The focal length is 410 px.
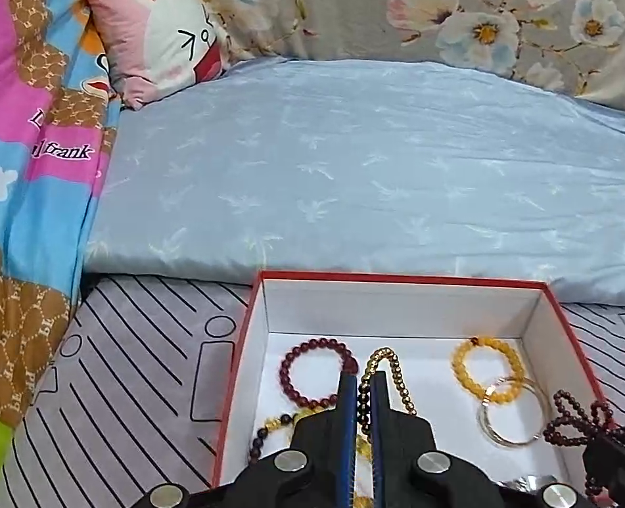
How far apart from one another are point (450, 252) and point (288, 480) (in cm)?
33.1

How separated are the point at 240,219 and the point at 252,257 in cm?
6.0

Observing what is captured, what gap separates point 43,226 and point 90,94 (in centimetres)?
32.0

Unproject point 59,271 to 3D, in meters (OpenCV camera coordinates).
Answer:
(-0.253, 0.013, 0.346)

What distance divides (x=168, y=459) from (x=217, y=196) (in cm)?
28.7

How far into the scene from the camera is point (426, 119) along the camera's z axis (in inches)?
27.31

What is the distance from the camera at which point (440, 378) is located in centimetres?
29.3

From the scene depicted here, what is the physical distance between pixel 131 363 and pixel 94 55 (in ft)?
2.12

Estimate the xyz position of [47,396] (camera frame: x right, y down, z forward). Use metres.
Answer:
(-0.223, 0.111, 0.266)

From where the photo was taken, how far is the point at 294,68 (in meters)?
0.90

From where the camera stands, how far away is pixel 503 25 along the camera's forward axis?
84.8cm

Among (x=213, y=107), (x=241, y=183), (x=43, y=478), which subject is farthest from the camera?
(x=213, y=107)

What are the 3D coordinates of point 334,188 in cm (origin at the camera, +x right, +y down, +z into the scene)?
(2.4, -7.5, 46.0)

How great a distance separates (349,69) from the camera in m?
0.92

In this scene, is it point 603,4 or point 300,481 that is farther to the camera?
point 603,4

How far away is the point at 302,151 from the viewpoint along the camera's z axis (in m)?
0.54

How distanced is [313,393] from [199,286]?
159 millimetres

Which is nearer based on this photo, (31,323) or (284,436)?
(284,436)

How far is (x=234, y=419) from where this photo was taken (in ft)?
0.71

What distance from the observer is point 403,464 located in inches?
2.94

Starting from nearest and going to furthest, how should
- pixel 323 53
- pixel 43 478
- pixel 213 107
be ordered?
1. pixel 43 478
2. pixel 213 107
3. pixel 323 53

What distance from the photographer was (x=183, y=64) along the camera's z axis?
2.597ft

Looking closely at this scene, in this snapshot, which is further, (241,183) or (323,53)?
(323,53)
